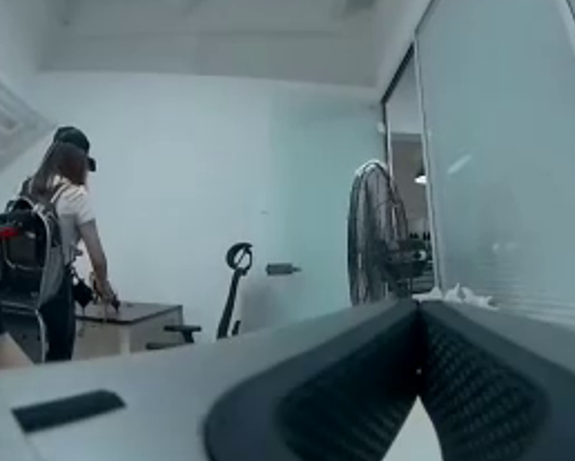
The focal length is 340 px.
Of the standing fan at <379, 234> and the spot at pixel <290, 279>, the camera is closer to the standing fan at <379, 234>.
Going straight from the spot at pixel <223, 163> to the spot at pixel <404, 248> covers 175 cm.
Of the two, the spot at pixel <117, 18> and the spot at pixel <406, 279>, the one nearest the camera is the spot at pixel <406, 279>.
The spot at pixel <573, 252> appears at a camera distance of 65 cm.
